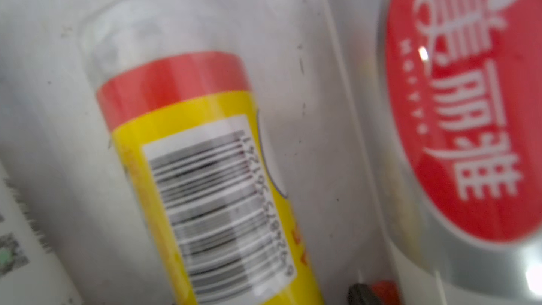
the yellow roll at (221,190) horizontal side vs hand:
left
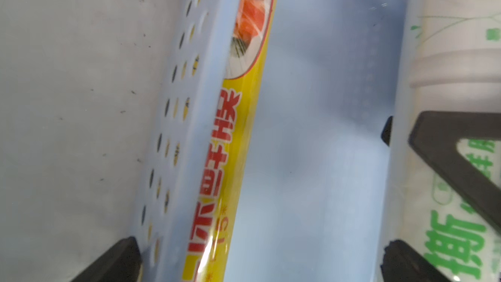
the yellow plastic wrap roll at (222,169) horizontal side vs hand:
left
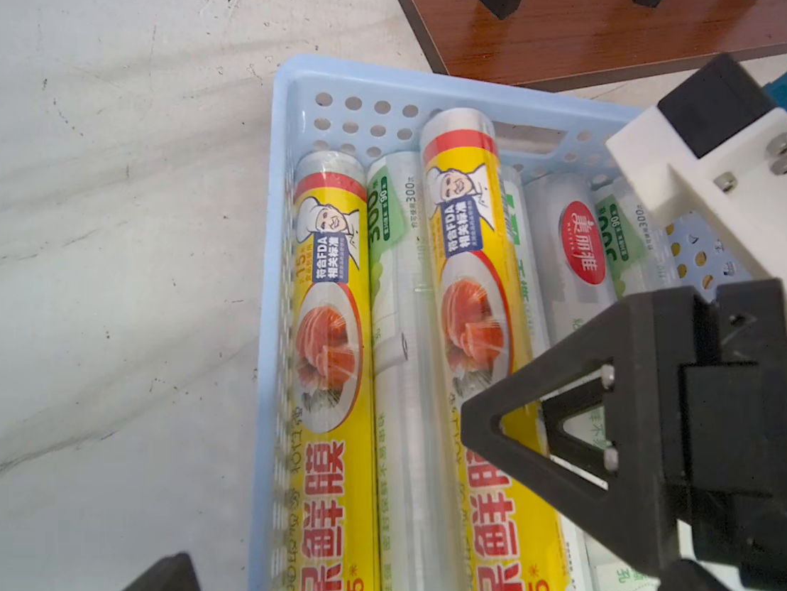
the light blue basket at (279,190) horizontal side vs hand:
left
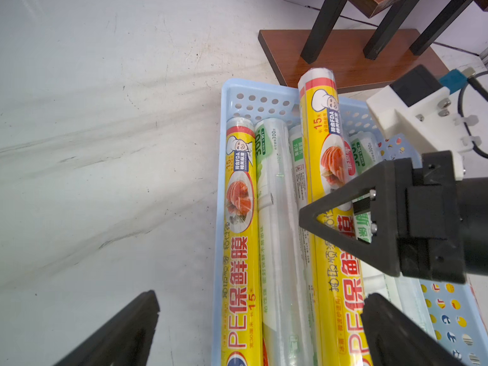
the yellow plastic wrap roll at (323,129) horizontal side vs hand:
right
